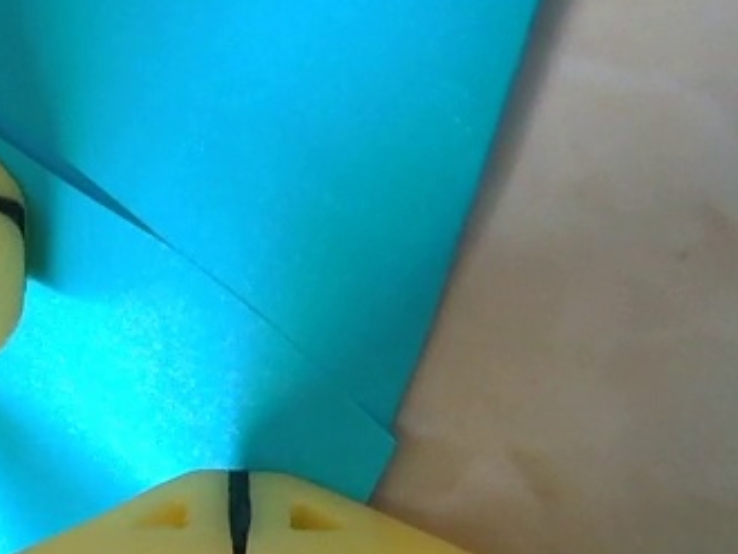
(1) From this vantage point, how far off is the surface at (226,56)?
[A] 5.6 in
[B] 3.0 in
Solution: B
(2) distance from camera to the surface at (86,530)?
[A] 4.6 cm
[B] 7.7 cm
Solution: B
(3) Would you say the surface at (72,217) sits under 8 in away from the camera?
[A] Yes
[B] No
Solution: A
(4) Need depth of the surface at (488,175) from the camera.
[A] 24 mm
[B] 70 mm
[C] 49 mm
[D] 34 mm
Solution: B
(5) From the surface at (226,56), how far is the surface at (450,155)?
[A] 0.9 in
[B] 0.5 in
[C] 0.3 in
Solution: A
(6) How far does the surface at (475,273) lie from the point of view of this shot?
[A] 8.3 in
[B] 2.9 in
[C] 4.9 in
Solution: B
